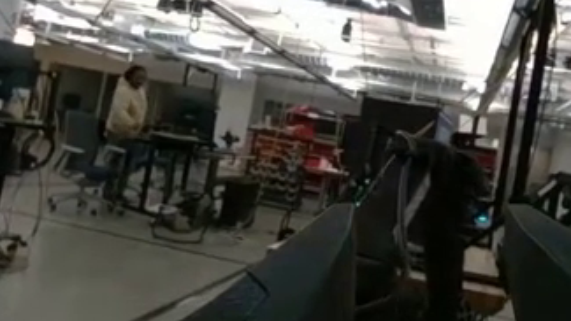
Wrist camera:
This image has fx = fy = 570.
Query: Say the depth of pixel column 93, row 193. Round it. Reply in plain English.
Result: Measured from the camera, pixel column 93, row 193 is 569 cm away.
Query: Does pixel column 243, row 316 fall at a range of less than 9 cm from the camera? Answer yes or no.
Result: yes
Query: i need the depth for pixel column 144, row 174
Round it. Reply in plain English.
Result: Along the camera's viewing axis, pixel column 144, row 174 is 577 cm out.
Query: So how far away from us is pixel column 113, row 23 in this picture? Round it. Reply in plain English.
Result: Pixel column 113, row 23 sits 578 cm from the camera.
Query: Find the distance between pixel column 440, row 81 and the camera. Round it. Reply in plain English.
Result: Pixel column 440, row 81 sits 540 cm from the camera.
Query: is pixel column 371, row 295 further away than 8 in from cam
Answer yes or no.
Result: yes
